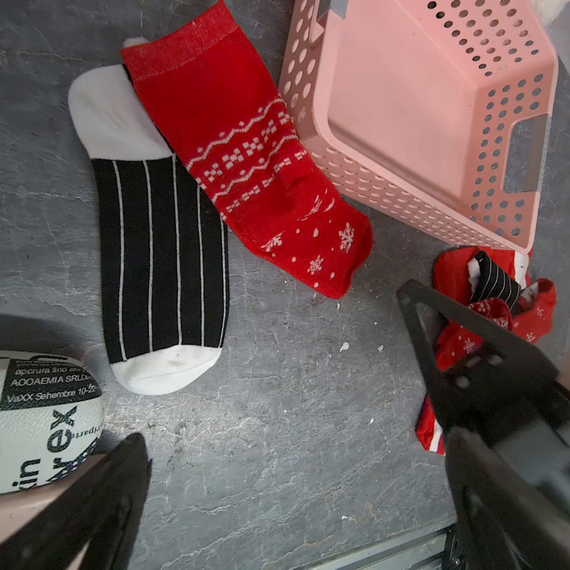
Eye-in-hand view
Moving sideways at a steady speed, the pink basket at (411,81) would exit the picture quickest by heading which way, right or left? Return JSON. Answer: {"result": "right"}
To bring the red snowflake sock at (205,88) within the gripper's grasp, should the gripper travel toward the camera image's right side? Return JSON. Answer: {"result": "no"}
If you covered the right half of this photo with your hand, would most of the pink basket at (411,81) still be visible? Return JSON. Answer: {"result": "no"}
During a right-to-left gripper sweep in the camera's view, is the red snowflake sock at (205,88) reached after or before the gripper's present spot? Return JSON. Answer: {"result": "after"}
